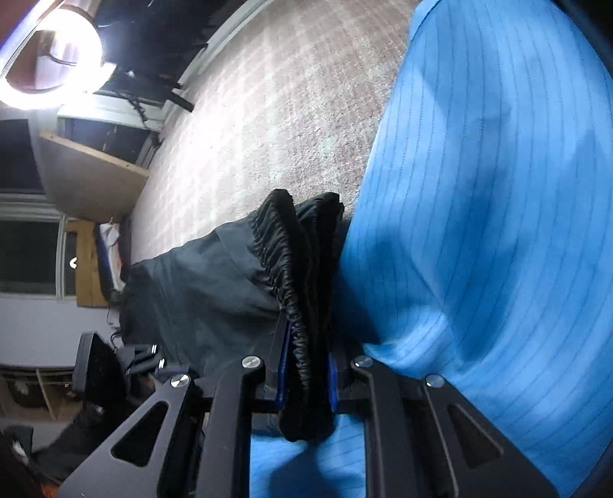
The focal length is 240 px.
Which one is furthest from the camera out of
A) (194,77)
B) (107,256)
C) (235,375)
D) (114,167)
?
(107,256)

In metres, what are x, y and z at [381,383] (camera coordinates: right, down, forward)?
(0.024, 0.041, 0.065)

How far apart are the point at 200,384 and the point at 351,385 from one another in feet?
0.17

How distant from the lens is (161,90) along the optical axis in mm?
395

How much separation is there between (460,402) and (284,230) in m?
0.09

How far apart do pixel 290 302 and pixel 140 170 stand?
66.8 cm

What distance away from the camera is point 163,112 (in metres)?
0.45

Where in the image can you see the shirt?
[479,230]

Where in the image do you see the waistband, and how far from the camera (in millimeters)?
[303,345], 89 millimeters

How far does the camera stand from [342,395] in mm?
65

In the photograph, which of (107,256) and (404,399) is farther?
(107,256)

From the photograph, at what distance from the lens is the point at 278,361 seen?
3.03 inches

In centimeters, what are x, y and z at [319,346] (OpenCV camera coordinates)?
(0.5, 3.8, 9.3)

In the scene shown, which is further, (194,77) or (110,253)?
(110,253)

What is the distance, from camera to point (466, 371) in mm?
70

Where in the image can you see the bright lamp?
(50, 54)

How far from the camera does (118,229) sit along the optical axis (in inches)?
26.14

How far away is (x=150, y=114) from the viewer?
1.471ft

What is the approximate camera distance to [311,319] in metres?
0.09
